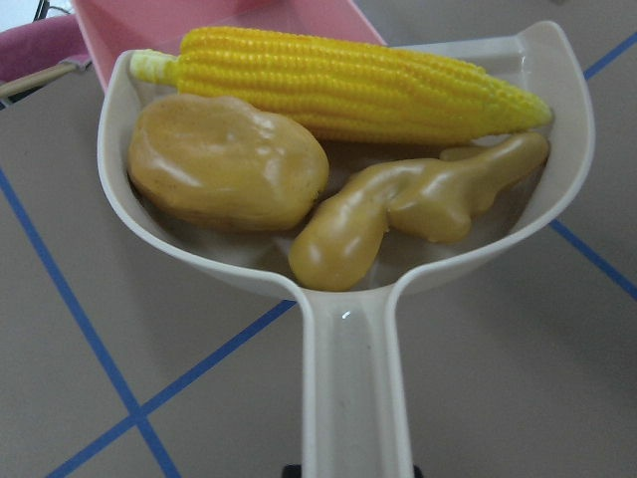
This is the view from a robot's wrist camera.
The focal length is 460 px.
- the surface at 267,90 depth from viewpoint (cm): 19.7
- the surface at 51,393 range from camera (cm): 39.2
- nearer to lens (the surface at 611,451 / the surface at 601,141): surface at 611,451
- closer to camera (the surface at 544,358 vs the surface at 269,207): surface at 269,207
